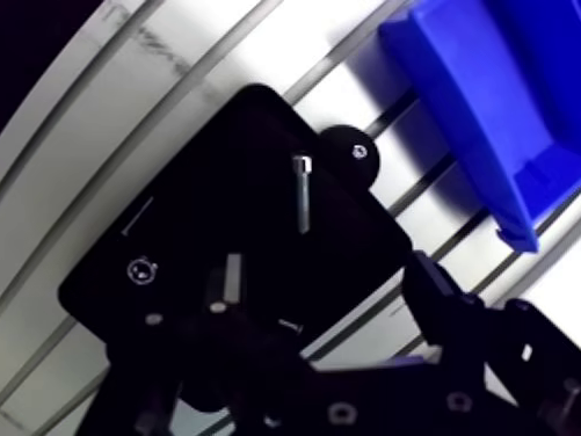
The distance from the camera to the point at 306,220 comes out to 27.2 cm.
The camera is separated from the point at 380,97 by 26.3 cm.
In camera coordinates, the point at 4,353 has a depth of 30.0 cm.
